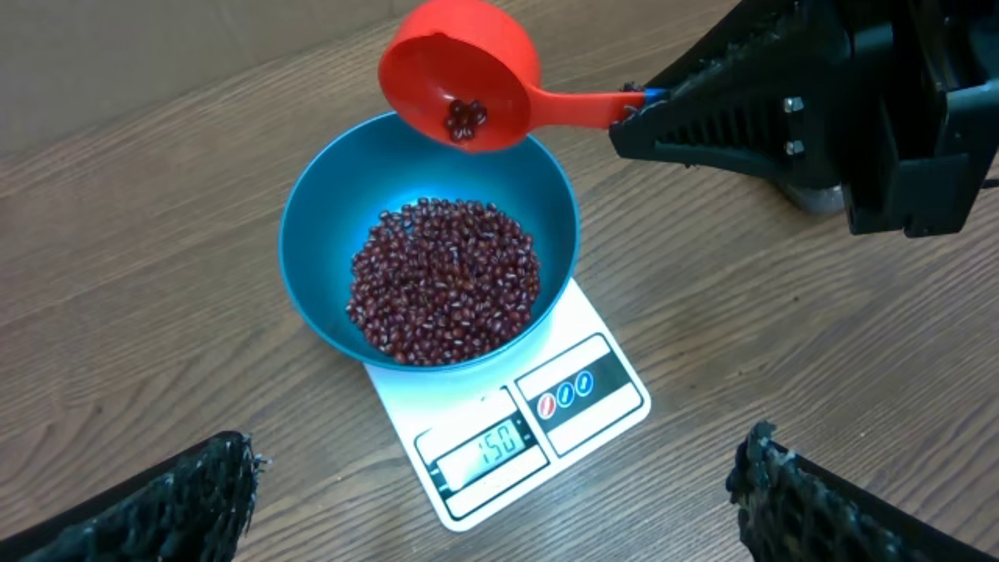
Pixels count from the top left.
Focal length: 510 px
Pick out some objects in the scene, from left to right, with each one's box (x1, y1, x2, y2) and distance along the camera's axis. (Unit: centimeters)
blue bowl: [279, 112, 581, 372], 33.4 cm
white digital kitchen scale: [365, 279, 651, 532], 31.7 cm

